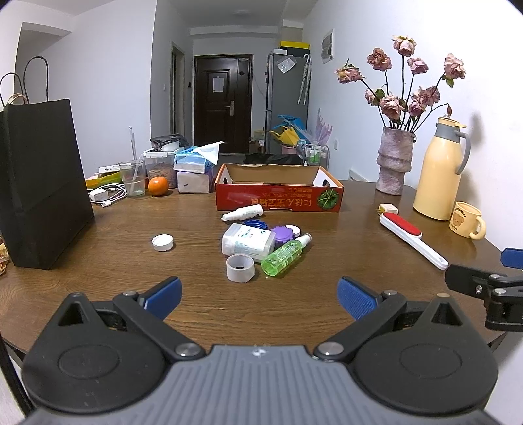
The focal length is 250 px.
Pulling the yellow thermos at 440,170 to centre it in the picture: is the leading edge its right or left side?

left

In a y-up frame laid over the photo, is the y component of the offset vector from the white cap at 162,243 toward the yellow thermos at 440,170 negative or positive?

positive

Which side of the image has the red-and-white lint brush at 411,238 in it, right or left?

right

Suppose the green spray bottle at 284,255 is dragged straight away from the yellow mug at 467,220. Which way does it move in the camera's view, right or left?

left

With x increasing to the right across the image, is the x-coordinate of the tape roll at 239,268 greater than that of the yellow thermos at 440,170?

no

